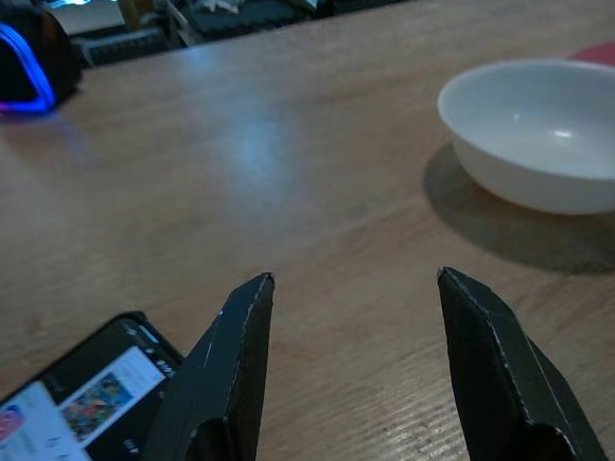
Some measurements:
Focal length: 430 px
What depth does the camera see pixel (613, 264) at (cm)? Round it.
Roughly 23 centimeters.
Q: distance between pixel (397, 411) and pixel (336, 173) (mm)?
About 174 millimeters apart.
